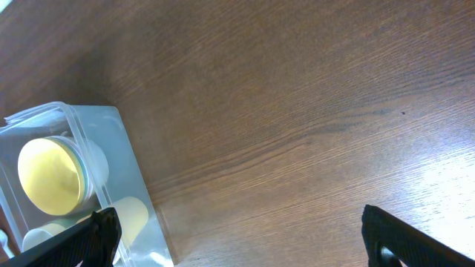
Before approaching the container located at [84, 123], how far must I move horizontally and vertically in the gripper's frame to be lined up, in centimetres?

19.5 cm to the left / 4.6 cm down

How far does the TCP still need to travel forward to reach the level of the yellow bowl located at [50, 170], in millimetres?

227 mm

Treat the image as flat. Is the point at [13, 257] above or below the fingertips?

below

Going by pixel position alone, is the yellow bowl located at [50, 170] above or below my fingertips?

above

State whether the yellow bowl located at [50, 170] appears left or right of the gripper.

left

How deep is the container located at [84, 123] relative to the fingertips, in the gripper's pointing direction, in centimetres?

21.2 cm

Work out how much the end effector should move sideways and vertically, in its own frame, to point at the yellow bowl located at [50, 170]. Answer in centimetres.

27.9 cm to the left / 12.9 cm down

